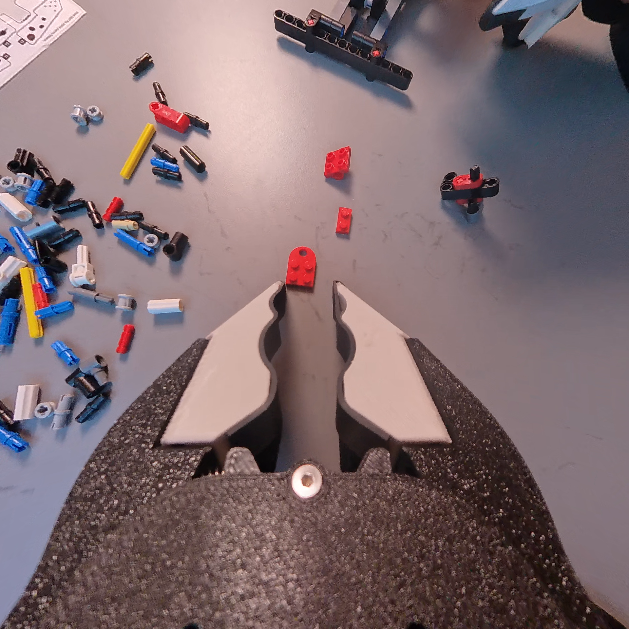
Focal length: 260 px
the spot at [588, 7] distance from lens (m) ... 0.137
viewer distance to the spot at [589, 624] (m) ... 0.039
the spot at [22, 340] range from camera (m) ... 0.139
measured depth of the spot at [198, 7] (m) ... 0.190
farthest of the spot at [230, 87] and the spot at [132, 273] ... spot at [230, 87]
